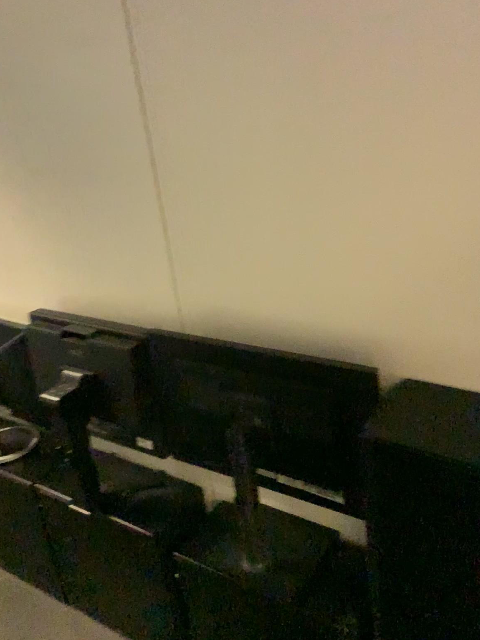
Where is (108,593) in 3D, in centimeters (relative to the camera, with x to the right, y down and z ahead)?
(-38, 80, 193)

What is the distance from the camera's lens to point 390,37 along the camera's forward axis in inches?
40.7

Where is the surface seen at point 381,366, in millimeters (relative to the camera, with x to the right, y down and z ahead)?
(277, 91, 1306)

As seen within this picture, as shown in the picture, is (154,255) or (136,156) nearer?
(136,156)

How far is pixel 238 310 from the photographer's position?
146 centimetres

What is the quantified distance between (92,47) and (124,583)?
140cm

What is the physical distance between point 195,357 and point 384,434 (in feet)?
1.46

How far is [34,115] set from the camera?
1.58m

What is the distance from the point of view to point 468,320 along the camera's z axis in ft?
3.80

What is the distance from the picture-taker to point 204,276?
1.47 metres

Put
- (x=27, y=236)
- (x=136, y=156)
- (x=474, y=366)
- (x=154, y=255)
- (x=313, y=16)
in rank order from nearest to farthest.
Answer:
(x=313, y=16), (x=474, y=366), (x=136, y=156), (x=154, y=255), (x=27, y=236)

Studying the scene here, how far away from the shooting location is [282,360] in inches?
54.9

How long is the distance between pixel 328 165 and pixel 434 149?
19cm

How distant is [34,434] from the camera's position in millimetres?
2131

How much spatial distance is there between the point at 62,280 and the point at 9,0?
69cm

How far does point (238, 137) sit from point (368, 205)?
291 mm

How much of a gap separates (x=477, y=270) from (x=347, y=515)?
2.32 ft

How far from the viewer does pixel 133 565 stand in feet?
5.74

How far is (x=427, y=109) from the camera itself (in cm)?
105

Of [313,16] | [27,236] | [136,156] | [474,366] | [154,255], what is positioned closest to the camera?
[313,16]

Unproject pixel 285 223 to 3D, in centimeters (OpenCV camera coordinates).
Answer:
(9, -19, 129)

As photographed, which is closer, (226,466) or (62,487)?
(226,466)

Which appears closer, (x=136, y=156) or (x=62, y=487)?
(x=136, y=156)
